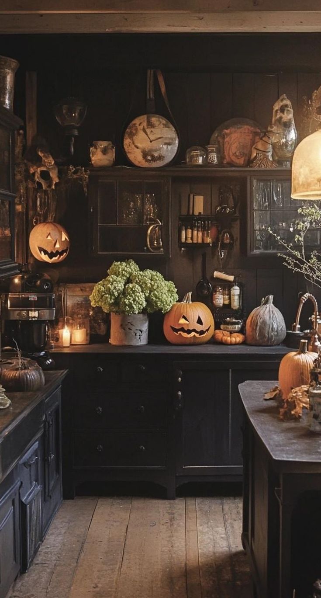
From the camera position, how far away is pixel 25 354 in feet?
13.8

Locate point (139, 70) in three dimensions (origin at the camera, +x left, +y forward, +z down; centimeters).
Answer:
(15, 476, -160)

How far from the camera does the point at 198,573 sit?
3.31m

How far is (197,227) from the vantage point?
478 cm

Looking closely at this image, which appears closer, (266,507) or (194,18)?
(266,507)

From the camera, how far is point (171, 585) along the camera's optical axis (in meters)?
3.19

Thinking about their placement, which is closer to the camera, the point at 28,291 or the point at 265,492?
the point at 265,492

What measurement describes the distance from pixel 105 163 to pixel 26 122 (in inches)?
26.5

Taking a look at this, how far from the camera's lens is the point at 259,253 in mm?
4652

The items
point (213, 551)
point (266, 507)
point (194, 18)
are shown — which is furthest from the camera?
point (194, 18)

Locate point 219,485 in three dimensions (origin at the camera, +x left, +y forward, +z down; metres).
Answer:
(-0.40, 4.56, 1.25)

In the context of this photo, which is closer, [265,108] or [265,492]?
[265,492]

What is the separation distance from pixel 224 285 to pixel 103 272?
34.5 inches

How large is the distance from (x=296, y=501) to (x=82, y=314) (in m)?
2.70

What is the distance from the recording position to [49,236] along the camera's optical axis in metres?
4.68

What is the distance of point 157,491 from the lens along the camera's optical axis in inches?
176

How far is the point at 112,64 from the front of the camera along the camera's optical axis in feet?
15.3

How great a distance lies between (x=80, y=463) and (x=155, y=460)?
0.48 m

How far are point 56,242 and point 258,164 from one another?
148cm

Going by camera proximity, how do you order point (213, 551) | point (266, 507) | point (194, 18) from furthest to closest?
1. point (194, 18)
2. point (213, 551)
3. point (266, 507)

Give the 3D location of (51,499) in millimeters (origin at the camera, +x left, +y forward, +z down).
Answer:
(615, 3850, 1132)

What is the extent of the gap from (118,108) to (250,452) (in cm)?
279

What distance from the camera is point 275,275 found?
4.89 m
